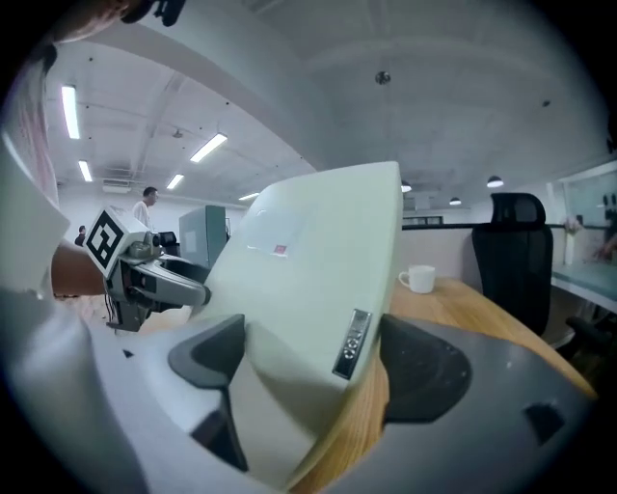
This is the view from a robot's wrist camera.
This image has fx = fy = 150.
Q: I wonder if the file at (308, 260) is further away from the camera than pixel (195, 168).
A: No
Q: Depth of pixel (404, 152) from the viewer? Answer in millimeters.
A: 3212 mm
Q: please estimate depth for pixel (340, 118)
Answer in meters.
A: 2.405 m
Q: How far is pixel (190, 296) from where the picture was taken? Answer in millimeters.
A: 123 mm
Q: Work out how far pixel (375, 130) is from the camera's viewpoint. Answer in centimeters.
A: 265.4 cm
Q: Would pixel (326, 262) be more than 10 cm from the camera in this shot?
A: No
